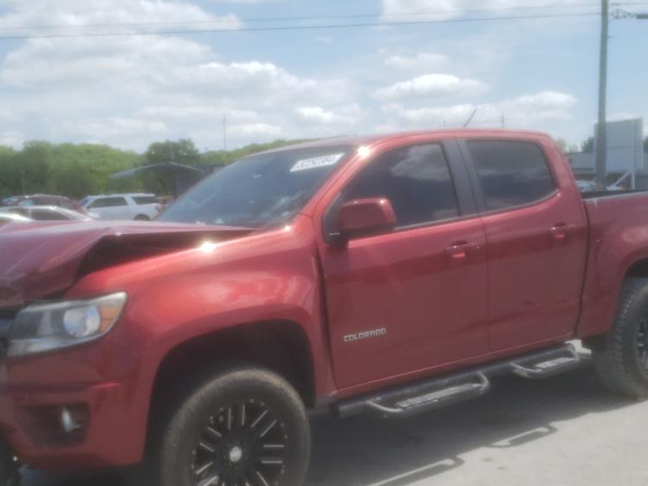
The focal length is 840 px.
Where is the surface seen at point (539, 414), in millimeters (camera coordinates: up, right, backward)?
(-1172, 1474, -5687)

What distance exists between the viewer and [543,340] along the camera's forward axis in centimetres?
523

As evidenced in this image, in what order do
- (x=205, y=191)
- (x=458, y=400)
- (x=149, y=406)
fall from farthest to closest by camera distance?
(x=205, y=191), (x=458, y=400), (x=149, y=406)

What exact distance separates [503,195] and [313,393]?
1.82 metres

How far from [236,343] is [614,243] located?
2.83m

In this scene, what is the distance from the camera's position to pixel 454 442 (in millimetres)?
5179

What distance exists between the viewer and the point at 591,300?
17.9 feet

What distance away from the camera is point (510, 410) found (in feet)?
19.1

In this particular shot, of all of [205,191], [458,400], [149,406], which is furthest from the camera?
[205,191]

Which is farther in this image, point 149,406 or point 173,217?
point 173,217

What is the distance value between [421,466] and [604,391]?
2.10 meters

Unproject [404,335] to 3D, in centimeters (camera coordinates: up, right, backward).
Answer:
(-49, 43, -445)

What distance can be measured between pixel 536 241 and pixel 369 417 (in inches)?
69.2

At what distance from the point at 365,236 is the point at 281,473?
4.11 feet

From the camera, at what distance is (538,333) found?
17.0 feet

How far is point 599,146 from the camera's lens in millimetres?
30844

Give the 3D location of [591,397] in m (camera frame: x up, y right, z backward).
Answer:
(-1.12, 1.95, -6.05)

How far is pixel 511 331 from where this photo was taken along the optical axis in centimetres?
502

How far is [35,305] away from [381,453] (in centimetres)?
241

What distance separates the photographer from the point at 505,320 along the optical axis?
497 cm

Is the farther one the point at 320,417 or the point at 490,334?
the point at 320,417

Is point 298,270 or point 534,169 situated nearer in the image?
point 298,270

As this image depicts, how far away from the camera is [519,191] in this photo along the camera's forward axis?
522 cm
